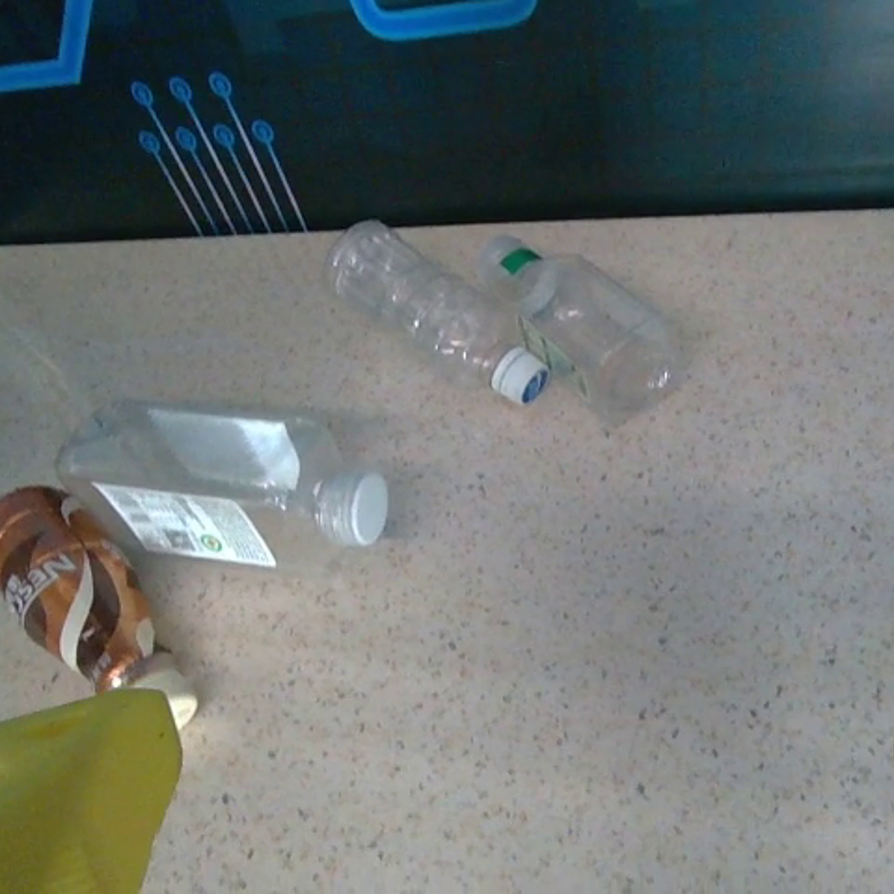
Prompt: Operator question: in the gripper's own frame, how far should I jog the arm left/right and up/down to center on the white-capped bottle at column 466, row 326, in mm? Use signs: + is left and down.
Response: 38, 53

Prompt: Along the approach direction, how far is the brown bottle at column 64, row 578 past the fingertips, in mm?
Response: 227

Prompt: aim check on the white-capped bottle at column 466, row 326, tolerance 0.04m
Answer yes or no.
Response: no

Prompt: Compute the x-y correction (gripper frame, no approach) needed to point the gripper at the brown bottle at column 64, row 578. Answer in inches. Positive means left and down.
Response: 9.2, 5.6

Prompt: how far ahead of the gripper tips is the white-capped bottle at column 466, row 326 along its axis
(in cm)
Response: 35.9

